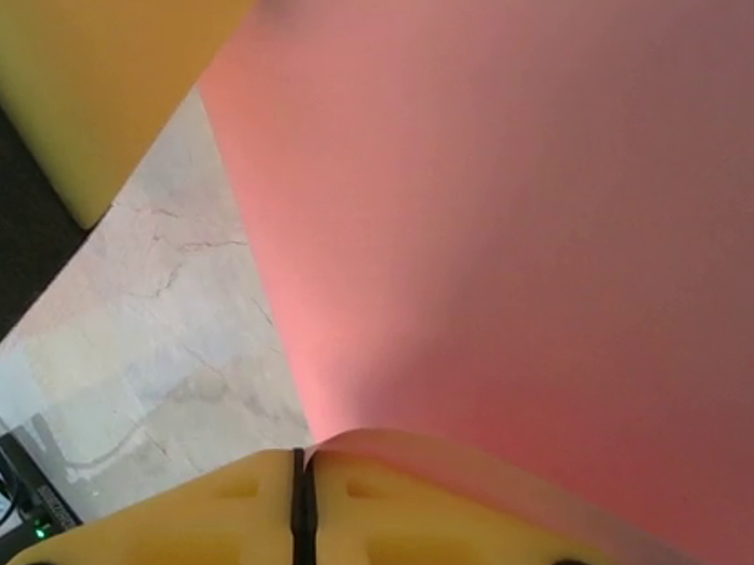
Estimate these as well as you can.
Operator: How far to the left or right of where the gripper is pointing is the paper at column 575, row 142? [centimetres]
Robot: right: 2.5
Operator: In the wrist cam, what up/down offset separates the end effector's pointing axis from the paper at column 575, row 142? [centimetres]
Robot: up: 4.9
